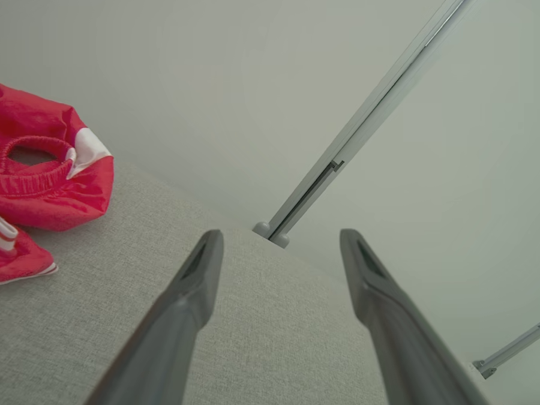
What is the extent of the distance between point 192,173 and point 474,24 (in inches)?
29.09

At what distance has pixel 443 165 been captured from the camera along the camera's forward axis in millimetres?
758

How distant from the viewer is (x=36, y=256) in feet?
0.658

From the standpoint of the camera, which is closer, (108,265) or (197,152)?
(108,265)

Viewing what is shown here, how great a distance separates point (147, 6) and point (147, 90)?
0.538 feet

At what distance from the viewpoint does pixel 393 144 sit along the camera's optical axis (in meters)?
0.741

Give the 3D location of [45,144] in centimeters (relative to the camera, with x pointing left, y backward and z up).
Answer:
(21.1, -28.9, 5.5)

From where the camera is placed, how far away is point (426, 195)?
31.41 inches

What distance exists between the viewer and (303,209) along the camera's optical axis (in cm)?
82.5

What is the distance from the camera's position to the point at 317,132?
2.404 feet

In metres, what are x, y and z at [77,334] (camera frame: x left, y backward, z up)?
(0.131, -0.202, -0.090)

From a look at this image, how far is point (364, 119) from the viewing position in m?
0.718

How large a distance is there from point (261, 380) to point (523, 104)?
872 millimetres

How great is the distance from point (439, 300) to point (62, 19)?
1.286m

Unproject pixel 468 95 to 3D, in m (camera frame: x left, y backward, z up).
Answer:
(-0.483, -0.683, 0.262)

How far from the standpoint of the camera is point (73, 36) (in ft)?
2.106

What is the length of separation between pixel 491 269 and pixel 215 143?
3.111ft

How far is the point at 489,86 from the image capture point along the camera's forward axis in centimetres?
67.3

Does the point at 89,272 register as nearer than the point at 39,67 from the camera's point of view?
Yes

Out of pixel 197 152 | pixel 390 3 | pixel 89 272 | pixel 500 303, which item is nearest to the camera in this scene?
pixel 89 272

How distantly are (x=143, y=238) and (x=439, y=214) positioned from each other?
806 mm

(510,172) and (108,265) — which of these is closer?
(108,265)

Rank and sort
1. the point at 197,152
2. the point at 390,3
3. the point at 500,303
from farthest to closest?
the point at 500,303 → the point at 197,152 → the point at 390,3
